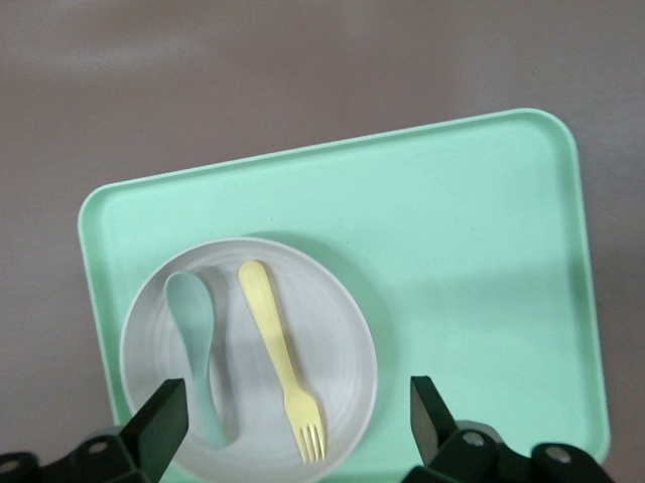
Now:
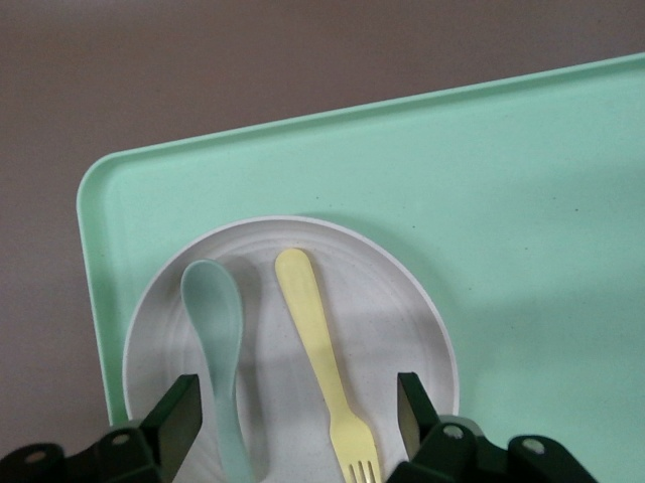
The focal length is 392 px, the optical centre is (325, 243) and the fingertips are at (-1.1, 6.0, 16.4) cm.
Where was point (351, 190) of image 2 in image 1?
[297, 214]
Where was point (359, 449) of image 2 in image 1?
[307, 416]
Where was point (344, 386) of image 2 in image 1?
[294, 367]
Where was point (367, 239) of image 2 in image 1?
[306, 256]
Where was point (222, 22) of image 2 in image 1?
[191, 76]
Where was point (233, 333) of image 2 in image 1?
[206, 327]
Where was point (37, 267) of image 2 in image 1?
[47, 275]
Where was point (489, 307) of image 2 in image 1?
[406, 305]
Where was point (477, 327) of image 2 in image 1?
[397, 322]
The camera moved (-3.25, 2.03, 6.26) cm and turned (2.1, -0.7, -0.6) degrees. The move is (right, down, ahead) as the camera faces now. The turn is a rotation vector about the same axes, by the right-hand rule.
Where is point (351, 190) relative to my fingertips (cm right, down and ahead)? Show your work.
In image 1: (297, 214)
Lens distortion: small
With the camera's turn undone = (297, 214) rotated by (-2.1, 0.7, 0.6) degrees = (302, 228)
Disparity in x = 302 - 351 = -49 px
Pixels from centre = 302 - 325 = -23 px
Depth = (focal length · move right - pixels from centre · move ahead) / disparity = (392 · (-3.25) - (-23) · 6.26) / (-49) = (-1274 - (-143.98)) / (-49) = -1130.02 / (-49) = 23.1 cm
Right of the camera = (x - centre x) · depth / focal length = (351 - 325) · 23.1 / 392 = 1.5 cm
Down from the camera = (y - centre y) · depth / focal length = (190 - 243) · 23.1 / 392 = -3.1 cm
From the fingertips = (right, down, depth) - fingertips = (1.5, -3.1, 23.1) - (-1.1, 6.0, 16.4) = (2.6, -9.1, 6.7) cm
Is that point where the fingertips would close? no
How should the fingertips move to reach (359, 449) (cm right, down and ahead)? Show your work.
In image 1: (307, 416)
Lens distortion: small
With the camera's turn undone = (307, 416) rotated by (-2.1, 0.7, 0.6) degrees = (310, 433)
Disparity in x = 310 - 359 = -49 px
Pixels from centre = 310 - 325 = -15 px
Depth = (focal length · move right - pixels from centre · move ahead) / disparity = (392 · (-3.25) - (-15) · 6.26) / (-49) = (-1274 - (-93.9)) / (-49) = -1180.1 / (-49) = 24.1 cm
Right of the camera = (x - centre x) · depth / focal length = (359 - 325) · 24.1 / 392 = 2.1 cm
Down from the camera = (y - centre y) · depth / focal length = (449 - 243) · 24.1 / 392 = 12.7 cm
From the fingertips = (right, down, depth) - fingertips = (2.1, 12.7, 24.1) - (-1.1, 6.0, 16.4) = (3.2, 6.7, 7.7) cm
Is that point where the fingertips would close? no
